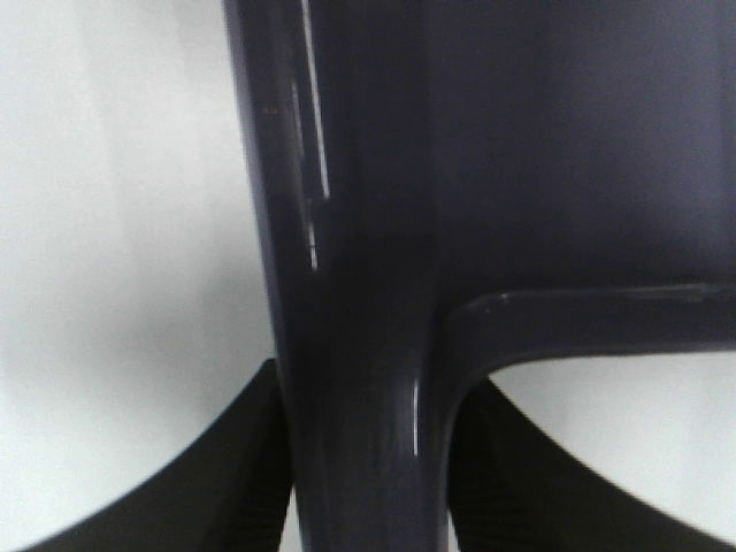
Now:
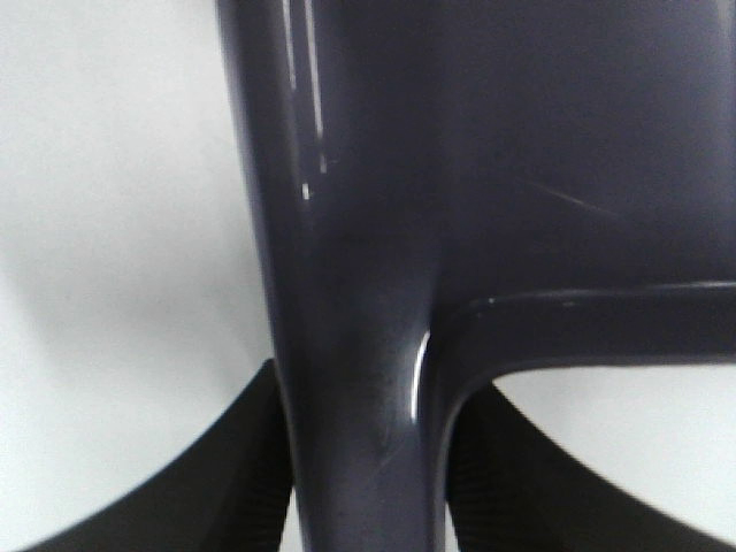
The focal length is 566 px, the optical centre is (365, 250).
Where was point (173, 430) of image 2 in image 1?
hidden
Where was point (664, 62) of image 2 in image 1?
out of view
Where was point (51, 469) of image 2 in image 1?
[97, 464]
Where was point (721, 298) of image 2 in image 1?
out of view
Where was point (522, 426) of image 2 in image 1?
on the gripper
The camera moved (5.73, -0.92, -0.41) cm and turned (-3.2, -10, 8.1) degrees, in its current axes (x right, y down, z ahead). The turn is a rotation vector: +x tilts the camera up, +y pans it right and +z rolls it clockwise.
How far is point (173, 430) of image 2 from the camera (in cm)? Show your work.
In image 1: hidden, so can't triangulate
Depth by eye: about 15.8 cm
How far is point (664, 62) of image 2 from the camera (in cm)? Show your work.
In image 1: out of view, so can't triangulate
Depth by eye: about 11.8 cm
